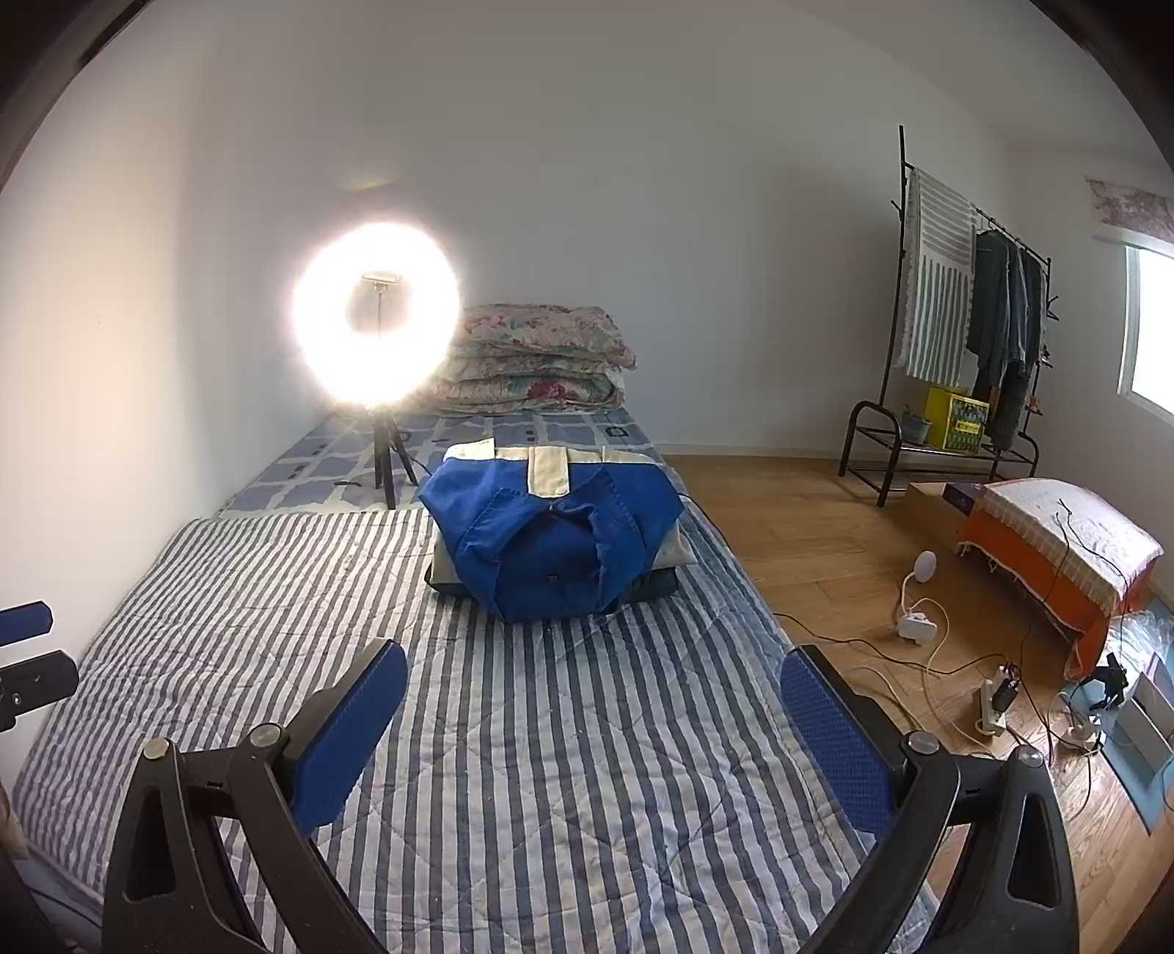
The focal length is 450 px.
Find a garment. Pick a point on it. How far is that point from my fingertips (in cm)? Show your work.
Where the fingertips would meet: pixel (589, 627), depth: about 12.9 cm
Garment: pixel (540, 538), depth: about 47.2 cm
Forward = object depth - fingertip depth = 47.2 - 12.9 = 34.3 cm
Right of the fingertips: about -4.8 cm
Down from the fingertips: about 0.0 cm
Total distance = sqrt(forward^2 + right^2 + down^2) = sqrt(34.3^2 + (-4.8)^2 + 0.0^2) = 34.6 cm
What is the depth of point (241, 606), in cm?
48.9
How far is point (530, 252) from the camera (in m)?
1.495
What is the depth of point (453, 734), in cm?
36.5
